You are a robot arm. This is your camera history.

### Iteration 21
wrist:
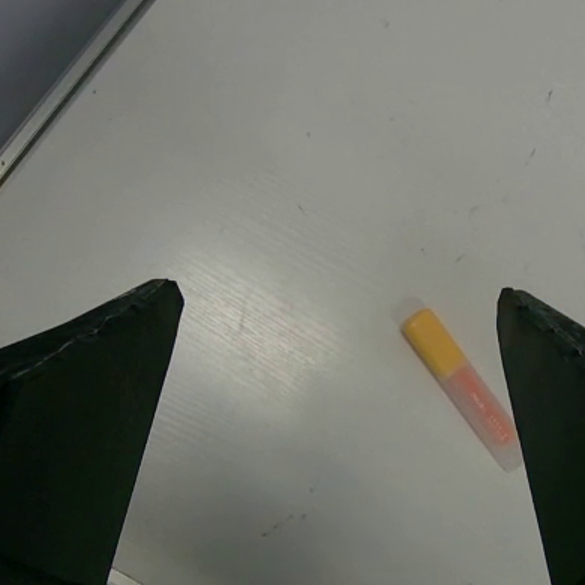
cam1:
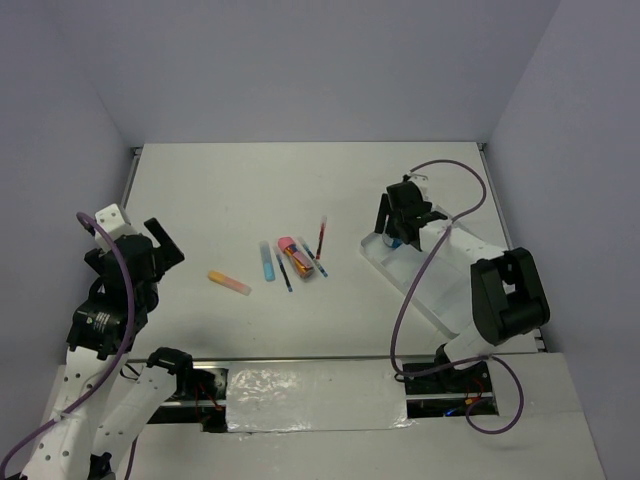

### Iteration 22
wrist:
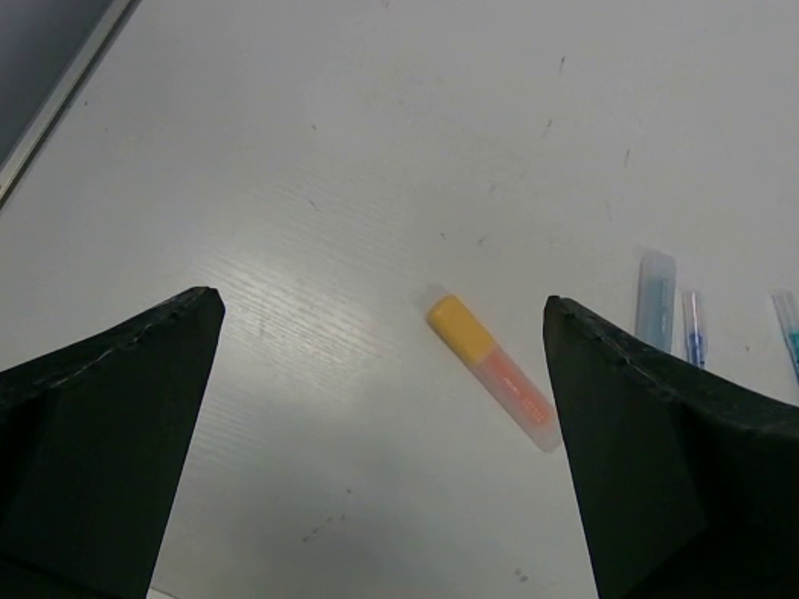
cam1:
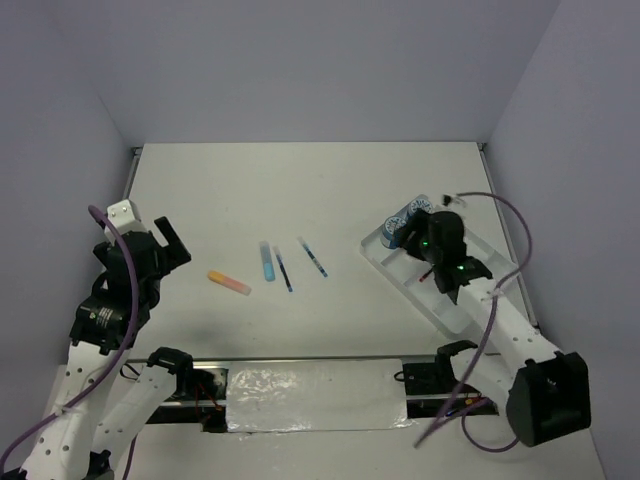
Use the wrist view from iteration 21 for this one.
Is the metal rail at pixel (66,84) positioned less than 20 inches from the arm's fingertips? Yes
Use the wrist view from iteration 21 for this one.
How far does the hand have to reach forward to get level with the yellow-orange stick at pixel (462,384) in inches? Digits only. 3.3
